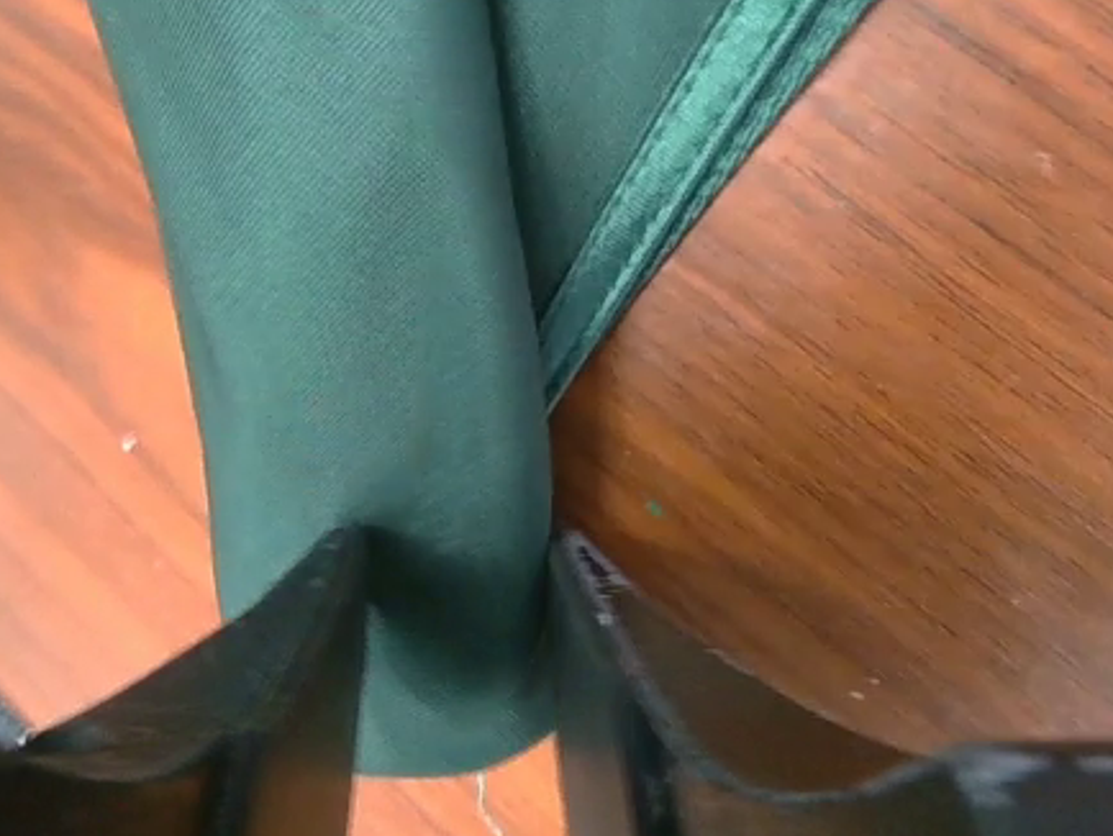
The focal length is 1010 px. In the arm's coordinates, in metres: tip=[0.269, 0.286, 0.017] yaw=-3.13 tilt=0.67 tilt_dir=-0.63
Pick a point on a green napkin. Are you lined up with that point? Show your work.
Green napkin: at (450, 52)
Going straight down, the gripper lands at: (457, 550)
Error right in the image ≈ 0.001 m
Error up in the image ≈ 0.070 m
Image right, in the arm's axes = (cos(yaw), sin(yaw)) = (cos(-3.13), sin(-3.13)) = (-1.000, -0.012)
Image up, in the arm's axes = (-sin(yaw), cos(yaw)) = (0.012, -1.000)
Move = error right * image right + error up * image up = 0.001 * (-1.000, -0.012) + 0.070 * (0.012, -1.000) = (0.000, -0.070) m
Target = tip + move = (0.269, 0.286) + (0.000, -0.070) = (0.269, 0.216) m
Distance to move = sqrt(0.000^2 + (-0.070)^2) = 0.070 m
Lined up (within 0.02 m)? 0.070 >= 0.02, so no
